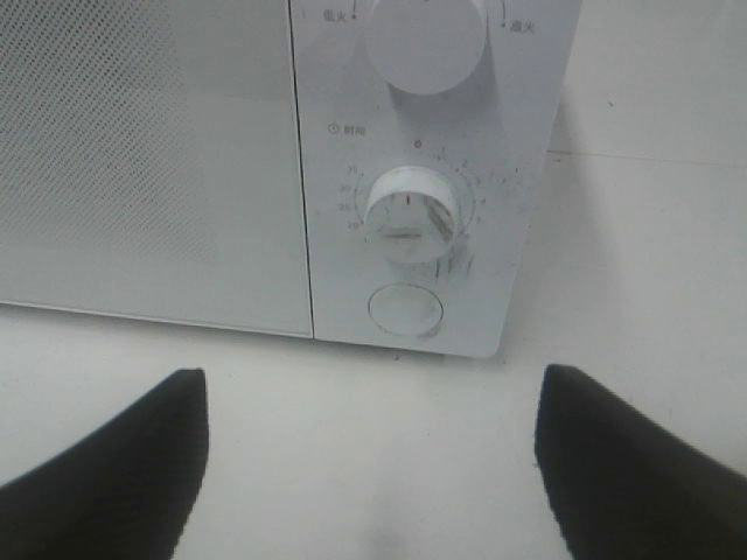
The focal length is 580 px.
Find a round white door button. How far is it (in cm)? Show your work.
Position in the image: (406, 309)
Opposite edges: (369, 304), (441, 316)
Apparent span = sqrt((441 - 369)^2 + (316 - 304)^2) = 73 px
True span: about 3.4 cm
Depth = focal length * true span / apparent span = 580 * 3.4 / 73 = 27.0 cm
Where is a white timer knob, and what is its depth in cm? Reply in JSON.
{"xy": [409, 222], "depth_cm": 22.2}
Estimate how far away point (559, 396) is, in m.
0.109
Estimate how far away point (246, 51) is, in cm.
20.6
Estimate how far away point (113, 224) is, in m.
0.270
